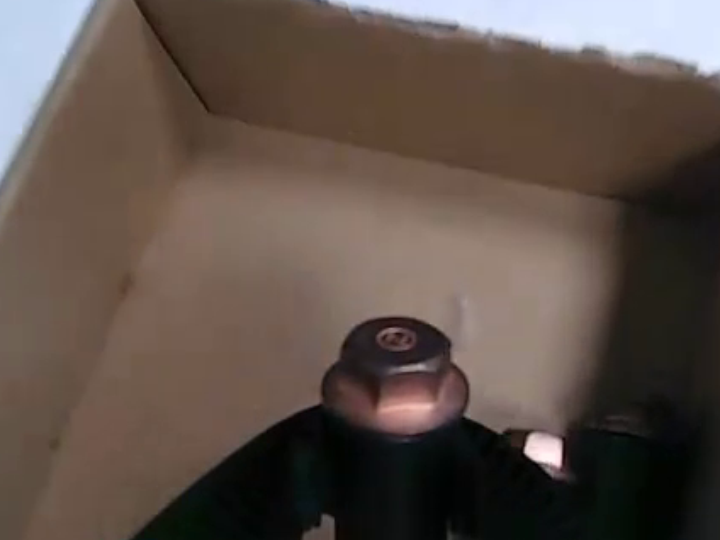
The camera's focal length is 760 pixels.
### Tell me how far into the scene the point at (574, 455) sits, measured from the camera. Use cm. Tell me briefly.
That's 15.9 cm.

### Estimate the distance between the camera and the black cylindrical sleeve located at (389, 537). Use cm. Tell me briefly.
Looks like 12.6 cm.

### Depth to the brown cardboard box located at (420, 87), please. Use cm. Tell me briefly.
Somewhere near 18.3 cm.

